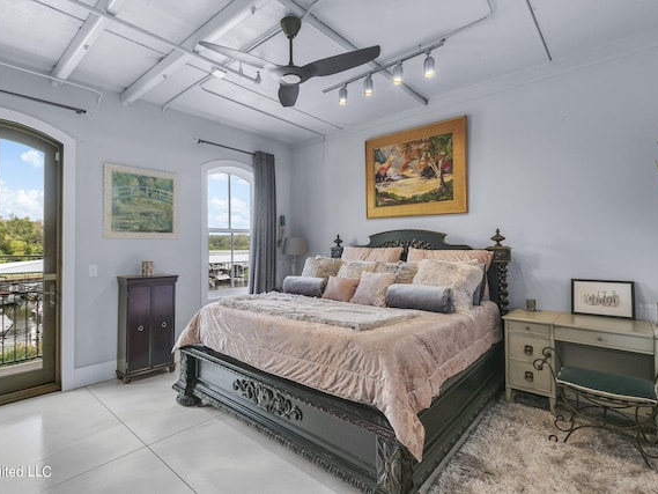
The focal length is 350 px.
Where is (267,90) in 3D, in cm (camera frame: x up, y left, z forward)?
(170, 67, 385)

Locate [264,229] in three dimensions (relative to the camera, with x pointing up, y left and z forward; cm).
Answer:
(25, 94, 509)

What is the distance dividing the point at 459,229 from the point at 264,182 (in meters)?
2.74

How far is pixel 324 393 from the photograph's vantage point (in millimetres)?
2197

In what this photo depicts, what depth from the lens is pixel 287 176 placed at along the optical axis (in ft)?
18.8

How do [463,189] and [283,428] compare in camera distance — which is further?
[463,189]

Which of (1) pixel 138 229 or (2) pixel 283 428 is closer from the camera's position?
(2) pixel 283 428

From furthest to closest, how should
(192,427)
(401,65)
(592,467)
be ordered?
(401,65)
(192,427)
(592,467)

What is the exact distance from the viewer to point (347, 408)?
81.0 inches

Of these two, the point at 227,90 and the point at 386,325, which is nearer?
the point at 386,325

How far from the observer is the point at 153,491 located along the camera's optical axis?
6.58 ft

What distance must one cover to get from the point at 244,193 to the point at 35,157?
8.04 ft

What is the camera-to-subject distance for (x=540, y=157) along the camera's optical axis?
3.48 meters

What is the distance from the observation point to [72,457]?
2.31m

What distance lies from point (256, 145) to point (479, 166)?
10.1ft

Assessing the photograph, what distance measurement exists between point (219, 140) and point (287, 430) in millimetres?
3763

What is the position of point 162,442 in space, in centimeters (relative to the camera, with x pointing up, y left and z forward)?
(-139, 119, 250)

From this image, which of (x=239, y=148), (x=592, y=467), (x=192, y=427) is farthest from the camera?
(x=239, y=148)

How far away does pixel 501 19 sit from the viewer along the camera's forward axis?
2.69 meters

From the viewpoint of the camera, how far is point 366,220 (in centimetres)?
485

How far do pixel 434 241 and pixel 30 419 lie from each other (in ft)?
13.6

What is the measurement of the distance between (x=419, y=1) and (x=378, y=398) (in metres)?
2.59

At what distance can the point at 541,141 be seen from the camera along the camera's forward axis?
3.47 meters
